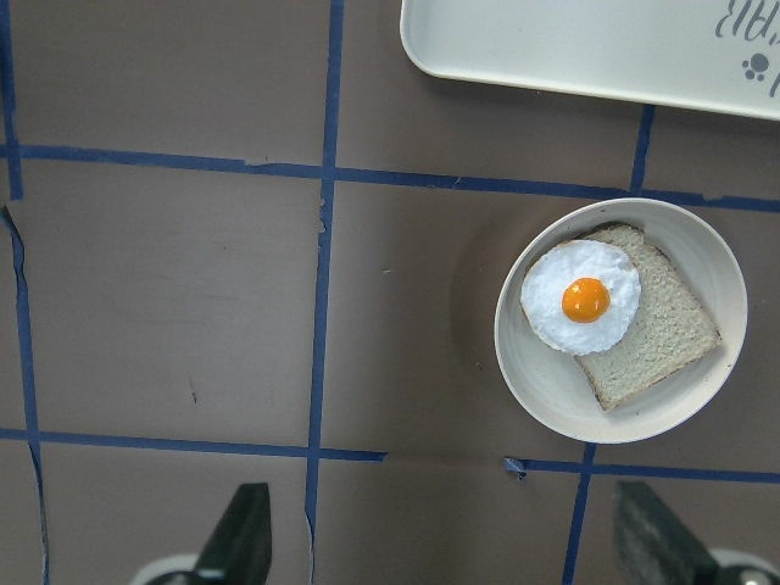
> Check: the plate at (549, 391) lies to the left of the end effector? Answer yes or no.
No
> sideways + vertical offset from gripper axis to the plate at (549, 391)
Right by 11.8 cm, then down by 5.7 cm
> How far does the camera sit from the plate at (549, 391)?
47.3 cm
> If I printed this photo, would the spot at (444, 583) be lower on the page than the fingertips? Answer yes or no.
Yes
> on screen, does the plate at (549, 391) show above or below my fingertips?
Above
